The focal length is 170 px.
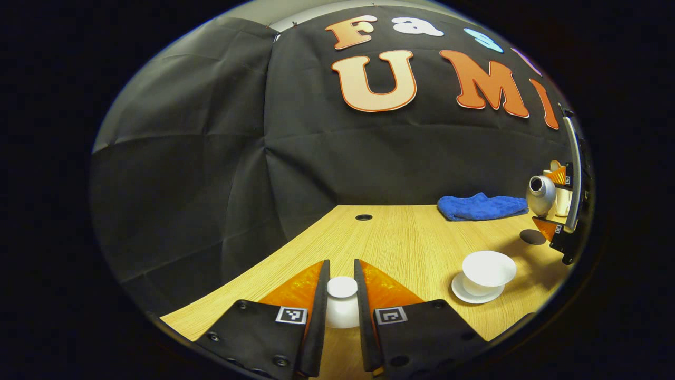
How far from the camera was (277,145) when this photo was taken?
64.4 cm

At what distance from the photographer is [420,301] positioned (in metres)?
0.073

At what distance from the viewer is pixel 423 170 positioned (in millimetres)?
545

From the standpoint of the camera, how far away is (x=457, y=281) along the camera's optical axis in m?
0.161

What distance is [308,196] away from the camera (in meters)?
0.704

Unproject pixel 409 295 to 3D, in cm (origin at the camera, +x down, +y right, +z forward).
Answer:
(7.4, 4.5, 8.2)

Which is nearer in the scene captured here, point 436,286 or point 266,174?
point 436,286

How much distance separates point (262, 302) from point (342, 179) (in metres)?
0.610

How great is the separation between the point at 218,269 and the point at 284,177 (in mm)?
490

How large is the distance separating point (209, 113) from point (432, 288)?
2.369 ft

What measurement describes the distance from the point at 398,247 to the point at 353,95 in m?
0.592

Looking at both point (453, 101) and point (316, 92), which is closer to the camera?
point (453, 101)

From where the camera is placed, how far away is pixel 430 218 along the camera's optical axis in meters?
0.459

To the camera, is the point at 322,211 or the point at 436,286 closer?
the point at 436,286

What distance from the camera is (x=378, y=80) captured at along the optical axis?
1.573ft

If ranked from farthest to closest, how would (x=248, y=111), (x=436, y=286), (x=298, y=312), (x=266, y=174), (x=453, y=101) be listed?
(x=266, y=174), (x=248, y=111), (x=453, y=101), (x=436, y=286), (x=298, y=312)

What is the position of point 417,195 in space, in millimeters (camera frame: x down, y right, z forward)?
(12, 297, 587)

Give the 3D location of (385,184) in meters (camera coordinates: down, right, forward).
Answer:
(-0.033, 0.179, 0.619)

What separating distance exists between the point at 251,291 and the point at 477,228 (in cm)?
52.9

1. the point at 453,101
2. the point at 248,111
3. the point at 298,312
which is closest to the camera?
the point at 298,312

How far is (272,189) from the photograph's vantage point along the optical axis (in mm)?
689

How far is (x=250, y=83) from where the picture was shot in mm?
478

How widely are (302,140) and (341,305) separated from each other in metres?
0.651
